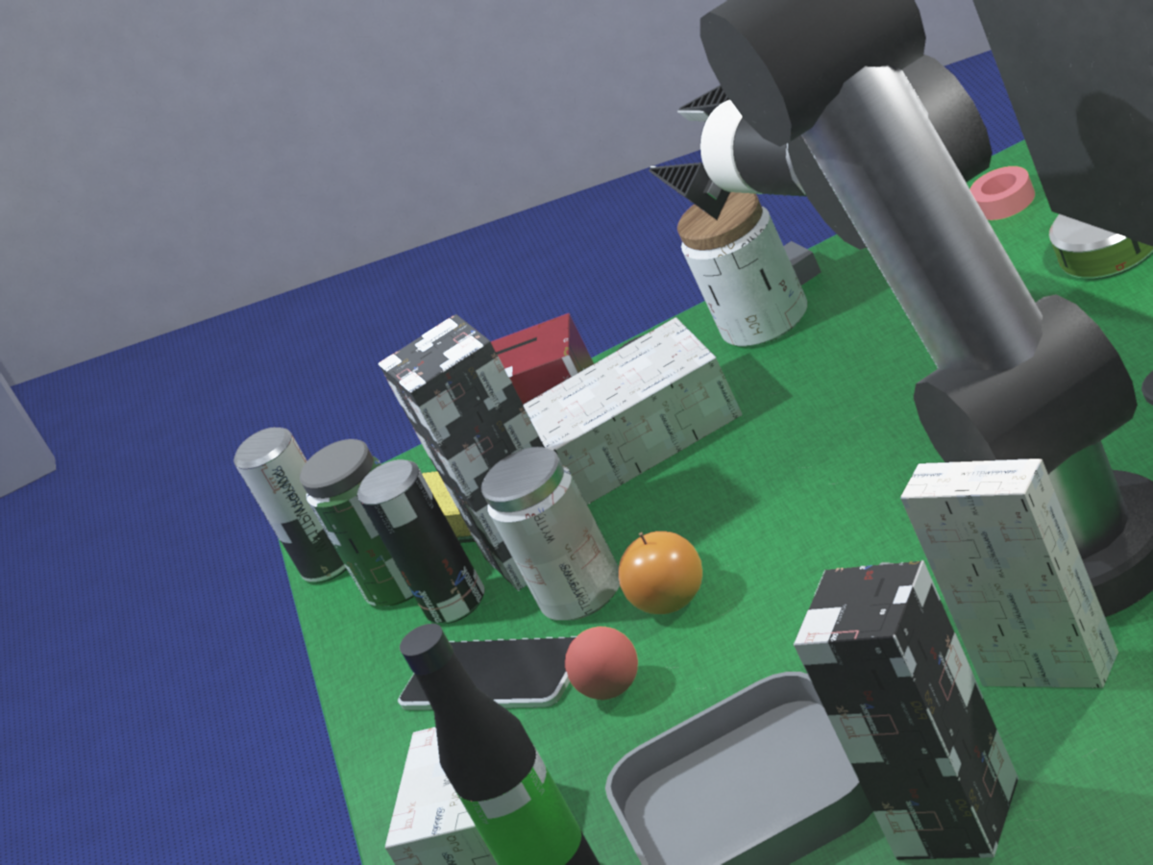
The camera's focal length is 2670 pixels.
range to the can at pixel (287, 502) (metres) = 2.22
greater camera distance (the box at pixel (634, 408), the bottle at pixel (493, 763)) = box
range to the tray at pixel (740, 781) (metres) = 1.83
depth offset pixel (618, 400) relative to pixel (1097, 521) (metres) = 0.38
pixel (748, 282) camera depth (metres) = 2.25
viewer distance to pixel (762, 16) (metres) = 1.70
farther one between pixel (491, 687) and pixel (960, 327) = pixel (491, 687)
